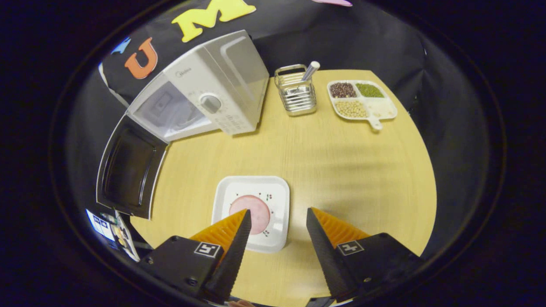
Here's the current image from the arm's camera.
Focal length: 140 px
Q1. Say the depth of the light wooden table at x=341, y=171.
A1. Along the camera's viewing axis, the light wooden table at x=341, y=171 is 0.227 meters out.

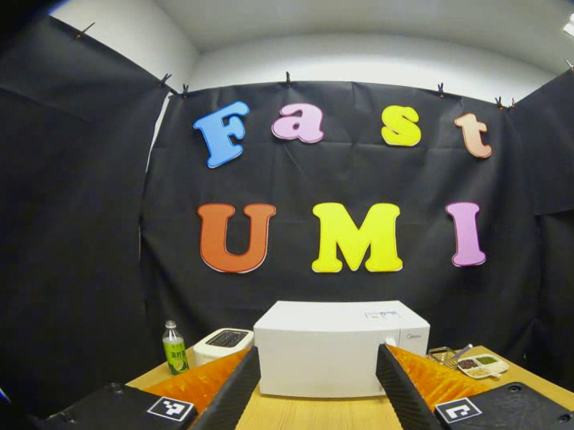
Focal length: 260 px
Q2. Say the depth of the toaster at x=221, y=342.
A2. Along the camera's viewing axis, the toaster at x=221, y=342 is 0.562 meters out.

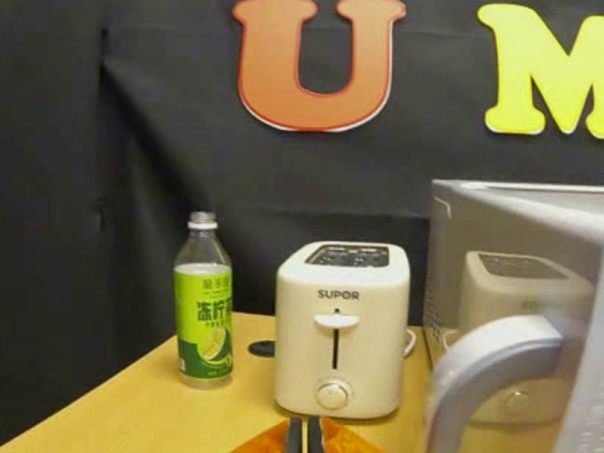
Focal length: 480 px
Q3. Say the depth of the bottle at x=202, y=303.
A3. Along the camera's viewing axis, the bottle at x=202, y=303 is 0.458 meters out.

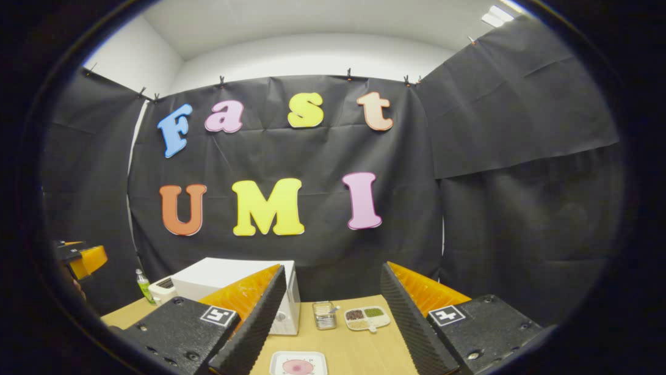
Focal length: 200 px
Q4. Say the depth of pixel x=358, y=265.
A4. Along the camera's viewing axis, pixel x=358, y=265 is 0.908 meters out.

